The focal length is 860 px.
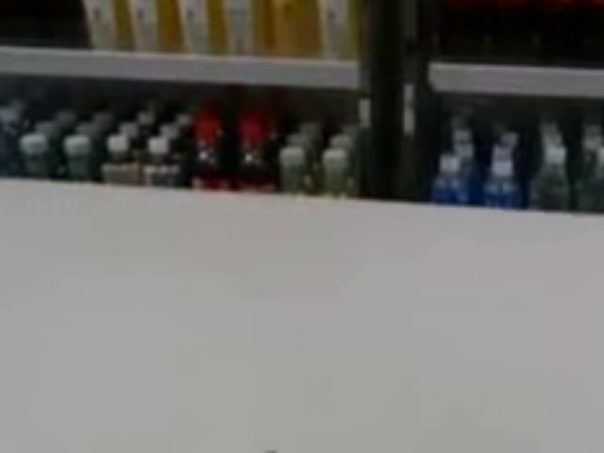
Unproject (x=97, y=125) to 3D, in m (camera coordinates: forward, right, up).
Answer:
(1.597, -0.353, 0.175)

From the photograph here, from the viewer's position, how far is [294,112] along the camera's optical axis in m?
1.53

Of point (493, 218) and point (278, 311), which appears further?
point (493, 218)

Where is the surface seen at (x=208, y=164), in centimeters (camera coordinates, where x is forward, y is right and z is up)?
(140.3, -14.1, 9.6)

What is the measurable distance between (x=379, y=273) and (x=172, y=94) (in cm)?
117.2

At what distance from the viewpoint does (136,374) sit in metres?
0.44

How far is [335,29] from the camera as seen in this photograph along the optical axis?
129.8 cm

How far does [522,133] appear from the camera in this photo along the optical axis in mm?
1448

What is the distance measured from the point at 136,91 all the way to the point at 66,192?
103.7cm

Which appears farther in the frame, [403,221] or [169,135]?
[169,135]

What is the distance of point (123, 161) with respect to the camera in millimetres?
1468

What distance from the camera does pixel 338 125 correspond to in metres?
1.51

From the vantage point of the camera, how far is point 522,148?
1.42 metres

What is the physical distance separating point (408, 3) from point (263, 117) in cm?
37.1

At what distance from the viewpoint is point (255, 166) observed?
1.39 m

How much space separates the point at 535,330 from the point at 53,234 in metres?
0.32

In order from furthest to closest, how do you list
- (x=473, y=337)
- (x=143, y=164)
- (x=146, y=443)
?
(x=143, y=164) > (x=473, y=337) > (x=146, y=443)

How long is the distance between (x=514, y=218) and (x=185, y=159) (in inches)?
36.74

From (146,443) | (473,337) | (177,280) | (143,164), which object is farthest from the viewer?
(143,164)

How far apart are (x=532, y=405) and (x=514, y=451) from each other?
3.8cm

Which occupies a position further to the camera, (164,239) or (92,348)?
(164,239)

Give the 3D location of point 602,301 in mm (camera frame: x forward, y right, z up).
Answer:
(485, 177, -44)

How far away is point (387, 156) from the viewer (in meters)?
1.27
